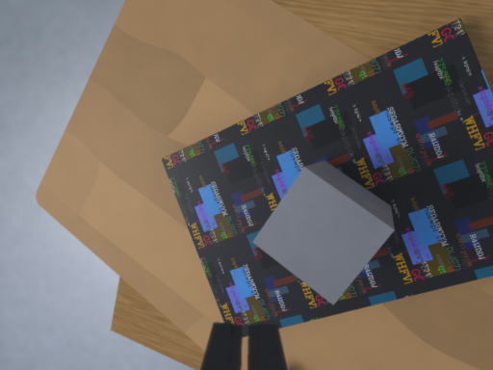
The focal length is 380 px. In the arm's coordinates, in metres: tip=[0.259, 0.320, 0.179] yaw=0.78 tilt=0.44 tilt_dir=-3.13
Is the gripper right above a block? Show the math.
Block: at (325, 229)
Where the gripper would land: (316, 244)
Offset right in the image ≈ 0.004 m
Offset up in the image ≈ 0.007 m
Image right, in the arm's axes = (cos(yaw), sin(yaw)) = (cos(0.78), sin(0.78)) = (0.711, 0.703)
Image up, in the arm's axes = (-sin(yaw), cos(yaw)) = (-0.703, 0.711)
Move = offset right · image right + offset up · image up = 0.004 · (0.711, 0.703) + 0.007 · (-0.703, 0.711) = (-0.002, 0.008) m
Goal = tip + move = (0.259, 0.320) + (-0.002, 0.008) = (0.257, 0.328) m
Distance to move = √((-0.002)² + 0.008²) = 0.008 m
Lined up (within 0.02 m)? 0.008 < 0.02, so yes
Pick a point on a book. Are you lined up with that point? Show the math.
Book: at (379, 141)
Where the gripper would land: (316, 244)
Offset right in the image ≈ 0.027 m
Offset up in the image ≈ 0.052 m
Image right, in the arm's axes = (cos(yaw), sin(yaw)) = (cos(0.78), sin(0.78)) = (0.711, 0.703)
Image up, in the arm's axes = (-sin(yaw), cos(yaw)) = (-0.703, 0.711)
Move = offset right · image right + offset up · image up = 0.027 · (0.711, 0.703) + 0.052 · (-0.703, 0.711) = (-0.017, 0.056) m
Goal = tip + move = (0.259, 0.320) + (-0.017, 0.056) = (0.242, 0.376) m
Distance to move = √((-0.017)² + 0.056²) = 0.059 m
Lined up (within 0.02 m)? 0.059 ≥ 0.02, so no
